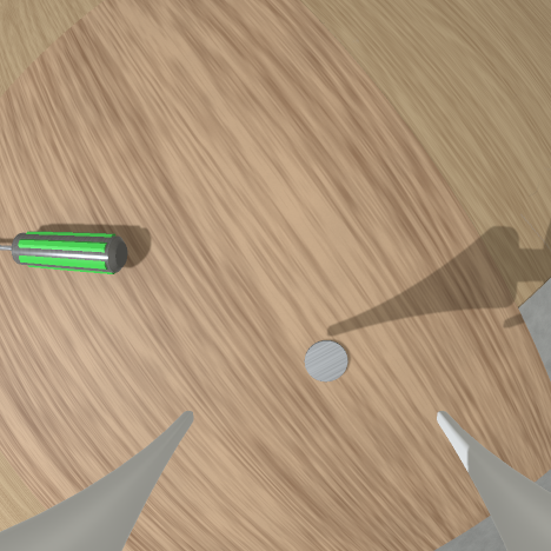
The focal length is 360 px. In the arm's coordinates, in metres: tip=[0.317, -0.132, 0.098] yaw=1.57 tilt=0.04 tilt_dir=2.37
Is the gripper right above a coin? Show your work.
Coin: at (326, 360)
Where the gripper would land: (311, 367)
Offset right in the image ≈ 0.007 m
Offset up in the image ≈ 0.003 m
Image right, in the arm's axes = (cos(yaw), sin(yaw)) = (cos(1.57), sin(1.57)) = (0.001, 1.000)
Image up, in the arm's axes = (-sin(yaw), cos(yaw)) = (-1.000, 0.001)
Move = offset right × image right + offset up × image up = 0.007 × (0.001, 1.000) + 0.003 × (-1.000, 0.001) = (-0.003, 0.007) m
Target = tip + move = (0.317, -0.132) + (-0.003, 0.007) = (0.314, -0.125) m
Distance to move = √((-0.003)² + 0.007²) = 0.008 m
Lined up (within 0.02 m)? 0.008 < 0.02, so yes
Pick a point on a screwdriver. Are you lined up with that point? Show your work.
Screwdriver: at (65, 251)
Where the gripper would land: (311, 367)
Offset right in the image ≈ -0.129 m
Offset up in the image ≈ 0.062 m
Image right, in the arm's axes = (cos(yaw), sin(yaw)) = (cos(1.57), sin(1.57)) = (0.001, 1.000)
Image up, in the arm's axes = (-sin(yaw), cos(yaw)) = (-1.000, 0.001)
Move = offset right × image right + offset up × image up = -0.129 × (0.001, 1.000) + 0.062 × (-1.000, 0.001) = (-0.062, -0.129) m
Target = tip + move = (0.317, -0.132) + (-0.062, -0.129) = (0.255, -0.261) m
Distance to move = √((-0.062)² + (-0.129)²) = 0.143 m
Lined up (within 0.02 m)? 0.143 ≥ 0.02, so no
